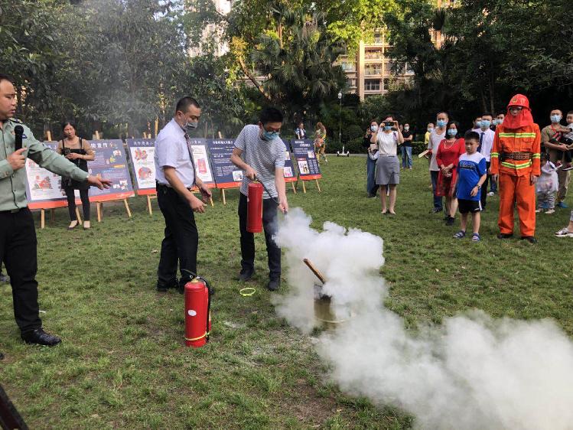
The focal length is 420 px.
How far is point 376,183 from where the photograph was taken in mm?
9154

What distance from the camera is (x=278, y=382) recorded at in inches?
124

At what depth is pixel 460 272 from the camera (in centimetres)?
565

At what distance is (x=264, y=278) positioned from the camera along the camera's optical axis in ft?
18.1

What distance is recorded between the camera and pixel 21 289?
143 inches

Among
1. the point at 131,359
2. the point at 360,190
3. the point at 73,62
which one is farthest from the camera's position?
the point at 360,190

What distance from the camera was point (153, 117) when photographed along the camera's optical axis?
12.9 m

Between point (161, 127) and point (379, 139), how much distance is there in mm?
8858

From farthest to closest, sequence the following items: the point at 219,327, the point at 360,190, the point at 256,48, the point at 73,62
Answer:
the point at 256,48 > the point at 360,190 > the point at 73,62 > the point at 219,327

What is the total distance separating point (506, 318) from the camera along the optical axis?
4162mm

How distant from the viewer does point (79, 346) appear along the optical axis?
371 cm

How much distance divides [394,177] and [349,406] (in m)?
6.54

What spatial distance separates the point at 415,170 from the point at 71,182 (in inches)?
520

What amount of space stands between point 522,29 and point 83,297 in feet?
85.2

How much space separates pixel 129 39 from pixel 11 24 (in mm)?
3743

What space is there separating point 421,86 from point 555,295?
3118 centimetres

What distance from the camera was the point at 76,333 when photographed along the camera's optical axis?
13.0ft

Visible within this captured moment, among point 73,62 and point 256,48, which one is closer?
point 73,62

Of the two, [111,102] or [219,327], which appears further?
[111,102]

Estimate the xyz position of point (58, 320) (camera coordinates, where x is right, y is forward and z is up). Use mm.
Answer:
(-2318, 4229, -1078)

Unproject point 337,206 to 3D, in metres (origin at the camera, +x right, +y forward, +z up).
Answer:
(1.27, 10.32, 0.20)

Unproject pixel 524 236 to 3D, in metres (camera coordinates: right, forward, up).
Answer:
(4.01, 7.00, -0.35)

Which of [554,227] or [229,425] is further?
[554,227]
